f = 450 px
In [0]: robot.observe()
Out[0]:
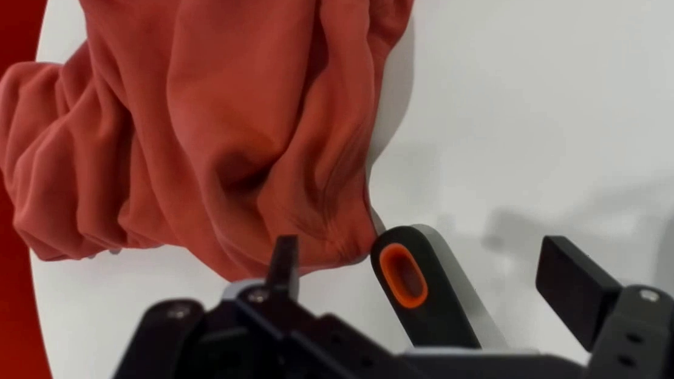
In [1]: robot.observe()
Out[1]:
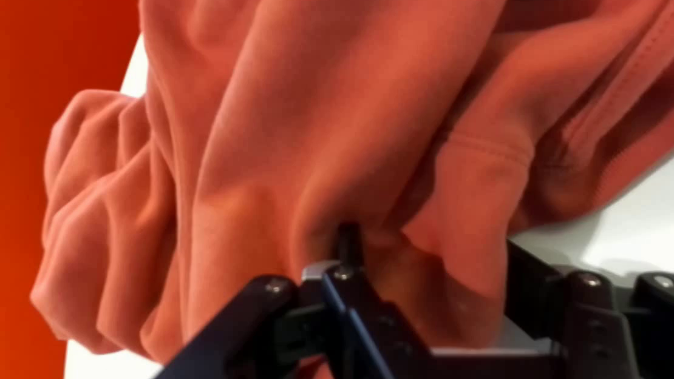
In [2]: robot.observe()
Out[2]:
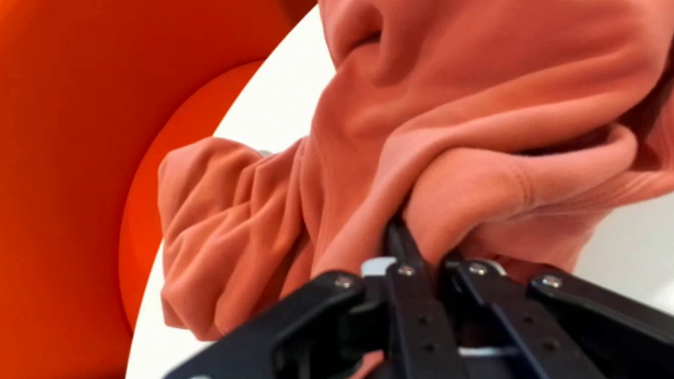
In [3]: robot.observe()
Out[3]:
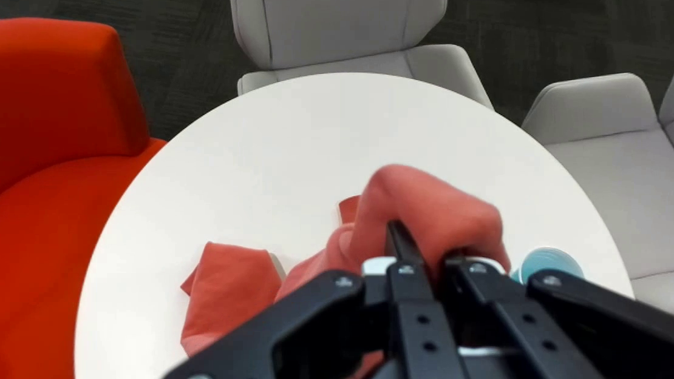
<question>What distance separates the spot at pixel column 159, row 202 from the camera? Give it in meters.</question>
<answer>0.806</answer>
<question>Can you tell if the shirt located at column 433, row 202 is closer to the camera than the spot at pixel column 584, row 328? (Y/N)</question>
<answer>N</answer>
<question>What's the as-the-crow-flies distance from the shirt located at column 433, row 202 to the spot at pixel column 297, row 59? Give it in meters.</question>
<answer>1.186</answer>
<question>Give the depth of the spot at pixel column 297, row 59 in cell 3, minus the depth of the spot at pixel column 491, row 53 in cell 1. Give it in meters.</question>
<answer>1.148</answer>
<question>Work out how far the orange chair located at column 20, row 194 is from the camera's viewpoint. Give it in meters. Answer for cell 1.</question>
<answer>0.752</answer>
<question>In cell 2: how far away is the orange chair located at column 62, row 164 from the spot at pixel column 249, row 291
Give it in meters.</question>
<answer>0.684</answer>
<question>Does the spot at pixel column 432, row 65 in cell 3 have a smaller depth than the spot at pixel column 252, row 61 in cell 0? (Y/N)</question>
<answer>N</answer>
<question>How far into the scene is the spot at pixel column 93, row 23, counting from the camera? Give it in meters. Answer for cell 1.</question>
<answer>0.757</answer>
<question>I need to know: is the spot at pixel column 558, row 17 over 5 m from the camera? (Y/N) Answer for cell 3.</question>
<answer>N</answer>
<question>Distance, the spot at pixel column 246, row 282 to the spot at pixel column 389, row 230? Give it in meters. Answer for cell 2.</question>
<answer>0.201</answer>
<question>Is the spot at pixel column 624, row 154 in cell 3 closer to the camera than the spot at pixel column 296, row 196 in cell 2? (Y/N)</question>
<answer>N</answer>
